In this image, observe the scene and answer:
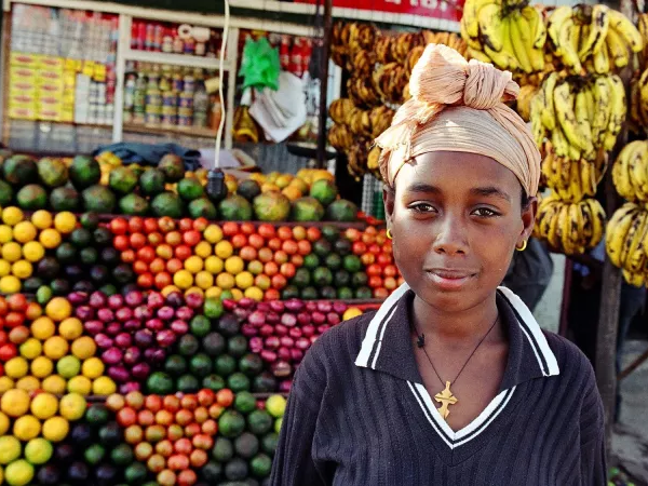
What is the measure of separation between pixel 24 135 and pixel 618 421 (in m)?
5.93

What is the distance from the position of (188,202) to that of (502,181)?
305 centimetres

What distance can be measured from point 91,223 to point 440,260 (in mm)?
2849

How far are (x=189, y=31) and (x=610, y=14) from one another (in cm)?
461

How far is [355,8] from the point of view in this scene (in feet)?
22.2

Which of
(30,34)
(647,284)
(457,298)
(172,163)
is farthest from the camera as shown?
(30,34)

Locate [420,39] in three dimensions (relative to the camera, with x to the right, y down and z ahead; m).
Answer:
(0.77, -1.62, 5.31)

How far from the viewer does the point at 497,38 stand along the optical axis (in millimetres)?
3169

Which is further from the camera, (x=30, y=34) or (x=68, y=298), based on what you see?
(x=30, y=34)

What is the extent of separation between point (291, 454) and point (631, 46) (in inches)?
103

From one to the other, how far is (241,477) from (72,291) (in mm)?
1322

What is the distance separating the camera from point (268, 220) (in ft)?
13.3

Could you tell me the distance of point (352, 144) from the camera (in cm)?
617

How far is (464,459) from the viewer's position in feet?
4.00

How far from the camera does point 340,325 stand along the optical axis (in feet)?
4.76

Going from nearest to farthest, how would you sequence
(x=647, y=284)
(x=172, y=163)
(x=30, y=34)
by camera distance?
(x=647, y=284) < (x=172, y=163) < (x=30, y=34)

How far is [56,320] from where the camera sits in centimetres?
343

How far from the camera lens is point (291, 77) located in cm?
695

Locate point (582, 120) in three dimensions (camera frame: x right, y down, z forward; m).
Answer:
(1.16, -0.55, 2.98)

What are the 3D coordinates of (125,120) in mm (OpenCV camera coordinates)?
(-1980, -1225, 6703)

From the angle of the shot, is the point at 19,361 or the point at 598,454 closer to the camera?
the point at 598,454

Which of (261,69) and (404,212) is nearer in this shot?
(404,212)

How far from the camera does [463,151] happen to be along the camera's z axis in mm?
1205
